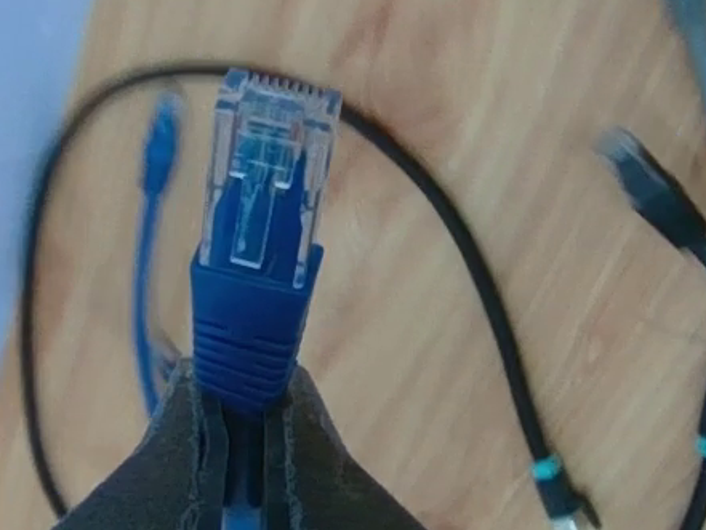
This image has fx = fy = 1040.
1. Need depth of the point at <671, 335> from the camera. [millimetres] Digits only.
355
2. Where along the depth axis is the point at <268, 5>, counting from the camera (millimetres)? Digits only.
409
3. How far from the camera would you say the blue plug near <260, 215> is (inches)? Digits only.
4.3
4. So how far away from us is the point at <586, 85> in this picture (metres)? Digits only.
0.353
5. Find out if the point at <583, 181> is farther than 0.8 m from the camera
No.
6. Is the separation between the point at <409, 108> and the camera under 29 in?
Yes.
